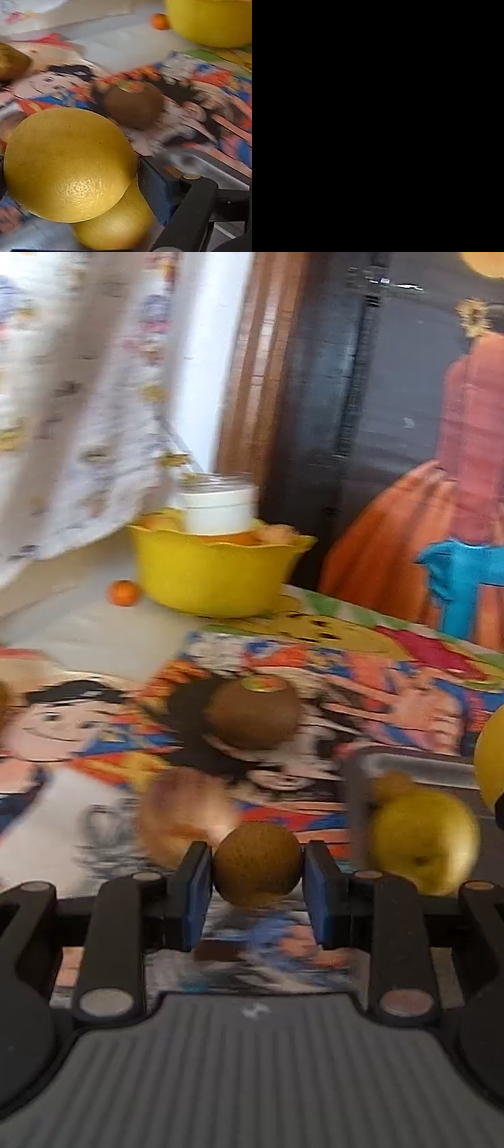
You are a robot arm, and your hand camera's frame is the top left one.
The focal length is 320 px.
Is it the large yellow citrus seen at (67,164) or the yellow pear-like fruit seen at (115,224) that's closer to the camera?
the large yellow citrus

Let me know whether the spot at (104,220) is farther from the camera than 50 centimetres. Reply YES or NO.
NO

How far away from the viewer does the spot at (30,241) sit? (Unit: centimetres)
22.2 centimetres

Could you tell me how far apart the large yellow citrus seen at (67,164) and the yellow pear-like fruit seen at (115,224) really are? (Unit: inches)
4.1 inches

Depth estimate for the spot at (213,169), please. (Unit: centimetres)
29.2 centimetres

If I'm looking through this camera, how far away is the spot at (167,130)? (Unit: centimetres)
35.7 centimetres

